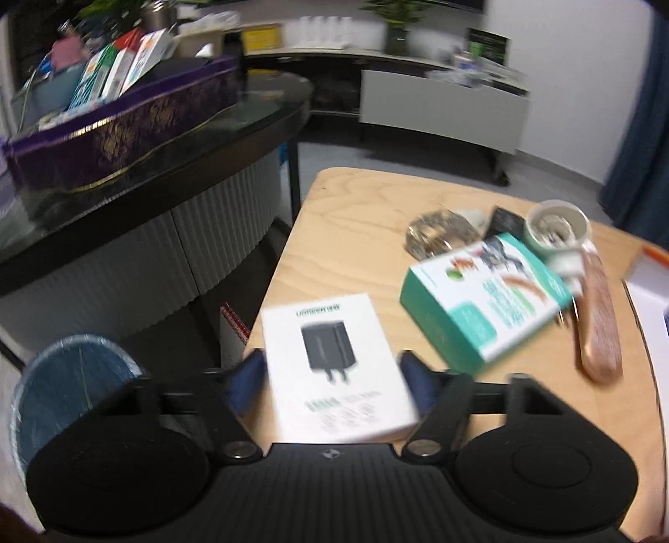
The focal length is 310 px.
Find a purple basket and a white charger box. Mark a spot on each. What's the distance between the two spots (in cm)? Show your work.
Purple basket: pixel (121, 125), depth: about 18.1 cm
White charger box: pixel (335, 359), depth: about 14.3 cm
Gap across the image: about 23.2 cm
Depth gap = 18.1 - 14.3 = 3.8 cm
Total distance = sqrt(gap across the image^2 + depth gap^2) = sqrt(23.2^2 + 3.8^2) = 23.5 cm
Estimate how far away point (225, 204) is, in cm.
34.8
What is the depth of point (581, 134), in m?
1.08
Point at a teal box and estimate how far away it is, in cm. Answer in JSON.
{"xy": [485, 301], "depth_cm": 16.8}
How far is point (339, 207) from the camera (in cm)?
27.7
